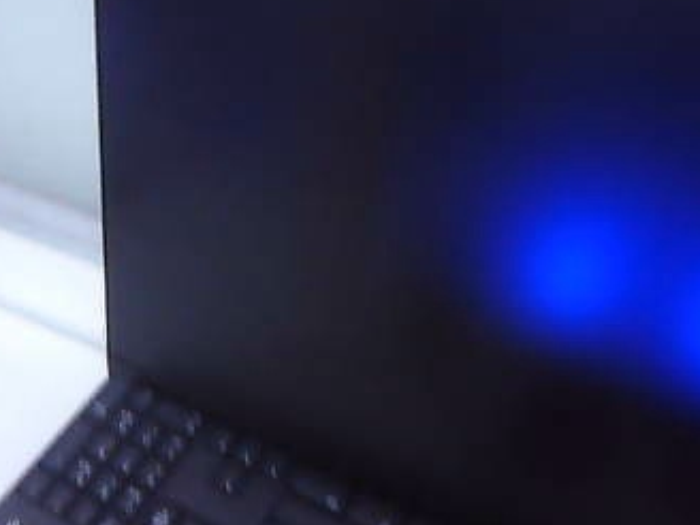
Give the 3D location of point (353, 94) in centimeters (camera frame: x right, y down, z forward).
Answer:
(0.1, -7.5, 42.9)

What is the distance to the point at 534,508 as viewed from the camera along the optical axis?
0.503 meters

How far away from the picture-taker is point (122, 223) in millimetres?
549

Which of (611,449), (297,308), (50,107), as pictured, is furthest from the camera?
(50,107)

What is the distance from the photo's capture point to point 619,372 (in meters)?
0.434

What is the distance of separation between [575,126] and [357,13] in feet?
0.342

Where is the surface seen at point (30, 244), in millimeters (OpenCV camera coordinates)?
(-239, -14, 738)

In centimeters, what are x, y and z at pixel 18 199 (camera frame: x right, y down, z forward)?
(-24.5, -4.7, 72.4)

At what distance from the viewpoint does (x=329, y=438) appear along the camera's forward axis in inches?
22.05

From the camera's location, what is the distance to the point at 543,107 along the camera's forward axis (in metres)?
0.388

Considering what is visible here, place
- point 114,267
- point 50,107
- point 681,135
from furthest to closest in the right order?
point 50,107 > point 114,267 > point 681,135

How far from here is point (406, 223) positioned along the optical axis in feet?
1.478

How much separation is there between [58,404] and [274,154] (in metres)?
0.326

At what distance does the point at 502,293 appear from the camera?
444 millimetres

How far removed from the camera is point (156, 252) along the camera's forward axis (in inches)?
21.58

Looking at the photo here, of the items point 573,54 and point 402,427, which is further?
point 402,427

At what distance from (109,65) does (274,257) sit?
0.425 ft

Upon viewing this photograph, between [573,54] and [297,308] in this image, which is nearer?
[573,54]

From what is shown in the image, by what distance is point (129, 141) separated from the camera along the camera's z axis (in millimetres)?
515

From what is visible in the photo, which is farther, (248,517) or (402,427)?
(248,517)

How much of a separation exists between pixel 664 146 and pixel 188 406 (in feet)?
1.198

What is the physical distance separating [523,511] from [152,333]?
9.29 inches

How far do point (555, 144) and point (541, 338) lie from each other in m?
0.098
